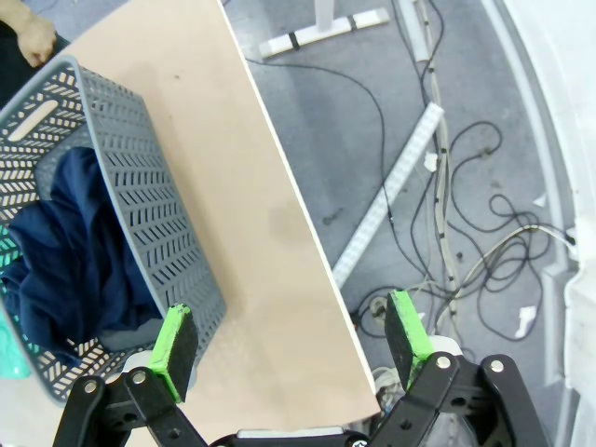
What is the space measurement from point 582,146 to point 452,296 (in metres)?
0.791

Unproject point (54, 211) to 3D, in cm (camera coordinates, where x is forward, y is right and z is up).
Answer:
(27.7, -24.2, 2.1)

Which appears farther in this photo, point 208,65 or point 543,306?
point 543,306

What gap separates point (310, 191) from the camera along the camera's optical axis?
122.8 centimetres

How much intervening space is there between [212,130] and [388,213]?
0.983 meters

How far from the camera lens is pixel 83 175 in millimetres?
254

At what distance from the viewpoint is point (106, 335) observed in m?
0.374

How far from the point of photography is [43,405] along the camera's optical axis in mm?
442

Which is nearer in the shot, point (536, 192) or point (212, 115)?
point (212, 115)

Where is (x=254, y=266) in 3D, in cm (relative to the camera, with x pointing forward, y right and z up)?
(35.2, -4.5, -3.5)

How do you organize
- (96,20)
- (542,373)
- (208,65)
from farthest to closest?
(542,373) → (96,20) → (208,65)

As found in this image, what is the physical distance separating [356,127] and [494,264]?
769 millimetres

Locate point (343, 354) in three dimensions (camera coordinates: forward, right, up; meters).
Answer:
(0.361, 0.051, -0.135)

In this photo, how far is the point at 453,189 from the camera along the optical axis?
117.9 centimetres

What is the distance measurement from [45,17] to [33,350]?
182.8 centimetres

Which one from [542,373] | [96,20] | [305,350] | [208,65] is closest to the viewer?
[208,65]

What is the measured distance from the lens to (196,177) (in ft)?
1.118

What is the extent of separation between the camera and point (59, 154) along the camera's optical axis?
13.74 inches

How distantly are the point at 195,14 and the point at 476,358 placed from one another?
1547mm

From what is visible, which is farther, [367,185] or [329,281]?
[367,185]

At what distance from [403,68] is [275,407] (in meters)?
1.183

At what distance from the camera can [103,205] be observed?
265 mm

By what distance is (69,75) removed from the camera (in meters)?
0.235
